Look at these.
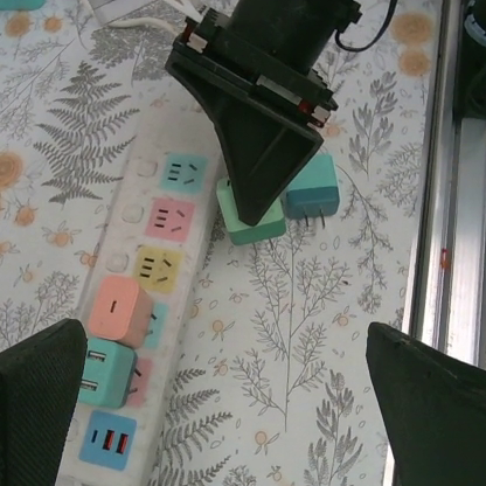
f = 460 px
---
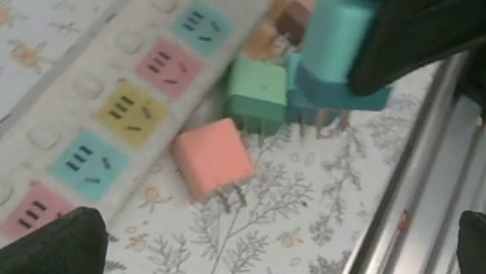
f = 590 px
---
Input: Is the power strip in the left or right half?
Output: left
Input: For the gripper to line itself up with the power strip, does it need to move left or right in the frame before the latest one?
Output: left
